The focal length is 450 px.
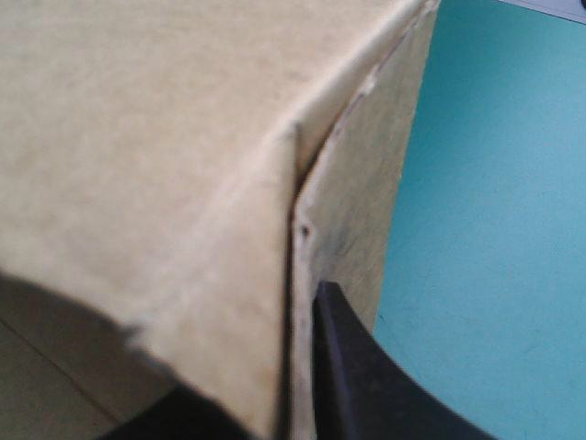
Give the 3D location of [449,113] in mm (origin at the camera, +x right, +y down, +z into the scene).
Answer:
(106, -72, 307)

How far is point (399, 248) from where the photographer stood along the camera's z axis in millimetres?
255

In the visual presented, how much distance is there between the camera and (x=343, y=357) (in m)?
0.09

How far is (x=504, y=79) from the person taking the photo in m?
0.32

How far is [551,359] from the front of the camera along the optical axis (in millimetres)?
215

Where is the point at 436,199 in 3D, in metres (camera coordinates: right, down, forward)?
(0.084, -0.012, 0.268)

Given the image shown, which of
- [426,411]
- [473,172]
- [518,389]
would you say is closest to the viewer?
[426,411]

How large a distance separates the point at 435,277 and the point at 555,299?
0.06m

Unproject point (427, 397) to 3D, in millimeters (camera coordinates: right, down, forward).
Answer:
(21, 28, 74)

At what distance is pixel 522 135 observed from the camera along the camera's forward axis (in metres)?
0.29

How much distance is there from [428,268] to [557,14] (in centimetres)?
26.3

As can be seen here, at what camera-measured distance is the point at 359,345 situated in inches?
3.52

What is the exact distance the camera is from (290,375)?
8.4cm

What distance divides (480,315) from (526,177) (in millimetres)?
94

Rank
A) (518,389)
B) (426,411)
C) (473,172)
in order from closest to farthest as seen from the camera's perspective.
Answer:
(426,411) → (518,389) → (473,172)

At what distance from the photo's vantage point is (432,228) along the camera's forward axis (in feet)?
0.85

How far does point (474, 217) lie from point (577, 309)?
66 mm

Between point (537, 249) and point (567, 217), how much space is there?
29 mm

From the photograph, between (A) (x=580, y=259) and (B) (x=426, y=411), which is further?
(A) (x=580, y=259)

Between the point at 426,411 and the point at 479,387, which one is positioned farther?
the point at 479,387

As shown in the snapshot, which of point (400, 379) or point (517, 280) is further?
point (517, 280)

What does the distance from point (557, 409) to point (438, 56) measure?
25.0 cm

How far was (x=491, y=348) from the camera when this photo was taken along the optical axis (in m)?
0.22
